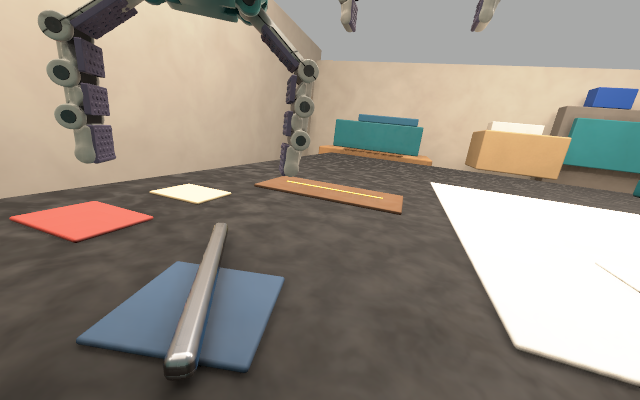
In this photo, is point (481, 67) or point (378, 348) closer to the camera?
point (378, 348)

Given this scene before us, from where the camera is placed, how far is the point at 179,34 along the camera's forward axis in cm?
130.4

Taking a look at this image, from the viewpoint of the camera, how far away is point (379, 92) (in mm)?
2869

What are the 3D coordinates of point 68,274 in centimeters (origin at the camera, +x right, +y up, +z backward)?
(-23.9, -7.1, -24.2)

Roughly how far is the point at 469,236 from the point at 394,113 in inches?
105.87

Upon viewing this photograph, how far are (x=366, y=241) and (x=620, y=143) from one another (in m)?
3.01

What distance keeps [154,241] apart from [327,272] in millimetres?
222

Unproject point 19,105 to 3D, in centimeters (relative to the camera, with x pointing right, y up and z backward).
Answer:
(-97.2, 30.6, -82.4)

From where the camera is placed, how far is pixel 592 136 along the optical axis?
7.082 ft

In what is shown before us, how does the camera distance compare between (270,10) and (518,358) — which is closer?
(518,358)

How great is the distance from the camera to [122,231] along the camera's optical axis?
0.34 metres

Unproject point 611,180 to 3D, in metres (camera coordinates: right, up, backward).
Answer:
(2.556, 0.171, -2.233)

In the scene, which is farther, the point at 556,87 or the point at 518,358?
the point at 556,87

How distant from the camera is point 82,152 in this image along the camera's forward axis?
158 mm

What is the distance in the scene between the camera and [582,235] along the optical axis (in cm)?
53.6

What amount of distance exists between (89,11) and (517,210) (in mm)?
885

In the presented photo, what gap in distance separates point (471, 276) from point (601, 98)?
2988 millimetres

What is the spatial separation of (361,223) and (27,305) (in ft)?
1.36

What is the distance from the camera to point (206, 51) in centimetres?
148.4

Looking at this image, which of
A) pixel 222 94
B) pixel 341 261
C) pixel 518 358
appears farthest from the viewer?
pixel 222 94

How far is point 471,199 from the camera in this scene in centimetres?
78.0

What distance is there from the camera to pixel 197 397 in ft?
0.49

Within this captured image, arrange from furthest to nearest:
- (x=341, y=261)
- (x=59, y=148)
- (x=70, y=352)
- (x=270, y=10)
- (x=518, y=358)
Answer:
1. (x=270, y=10)
2. (x=59, y=148)
3. (x=341, y=261)
4. (x=518, y=358)
5. (x=70, y=352)
